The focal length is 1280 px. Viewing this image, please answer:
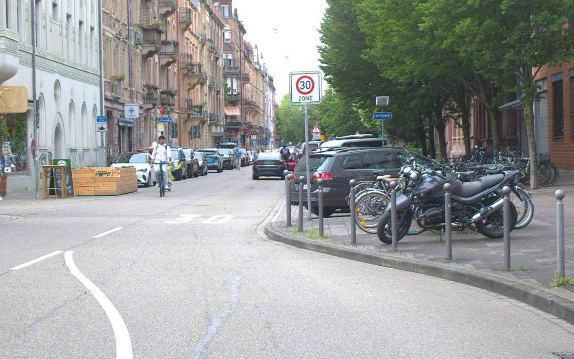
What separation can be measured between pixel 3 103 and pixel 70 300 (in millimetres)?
29631

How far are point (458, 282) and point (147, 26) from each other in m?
62.1

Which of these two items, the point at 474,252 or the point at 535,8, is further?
the point at 535,8

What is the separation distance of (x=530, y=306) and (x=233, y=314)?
300 cm

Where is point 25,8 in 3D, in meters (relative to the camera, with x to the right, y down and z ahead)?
(-8.78, -5.71, 42.64)

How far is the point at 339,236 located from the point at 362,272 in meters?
4.52

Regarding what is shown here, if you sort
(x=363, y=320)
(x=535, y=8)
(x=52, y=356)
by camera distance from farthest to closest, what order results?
(x=535, y=8) → (x=363, y=320) → (x=52, y=356)

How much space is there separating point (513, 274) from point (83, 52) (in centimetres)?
4440

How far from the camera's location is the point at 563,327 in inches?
440

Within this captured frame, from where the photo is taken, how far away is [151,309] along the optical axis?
40.7 feet

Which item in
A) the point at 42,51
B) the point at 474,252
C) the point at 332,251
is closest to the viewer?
the point at 474,252

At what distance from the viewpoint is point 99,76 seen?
6000 cm

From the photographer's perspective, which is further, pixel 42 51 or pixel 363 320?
pixel 42 51

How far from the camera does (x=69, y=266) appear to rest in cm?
1682

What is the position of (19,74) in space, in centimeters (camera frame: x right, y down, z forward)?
(-888, -345, 4216)

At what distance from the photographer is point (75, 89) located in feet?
178

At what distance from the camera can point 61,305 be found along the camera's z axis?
12586 mm

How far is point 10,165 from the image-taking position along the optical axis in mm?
39811

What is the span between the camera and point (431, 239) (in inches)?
748

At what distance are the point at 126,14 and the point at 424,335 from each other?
200 ft

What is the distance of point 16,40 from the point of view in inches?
1617

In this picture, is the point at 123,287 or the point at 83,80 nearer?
the point at 123,287

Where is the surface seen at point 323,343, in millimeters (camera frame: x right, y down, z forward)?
(298, 1311, 10321)
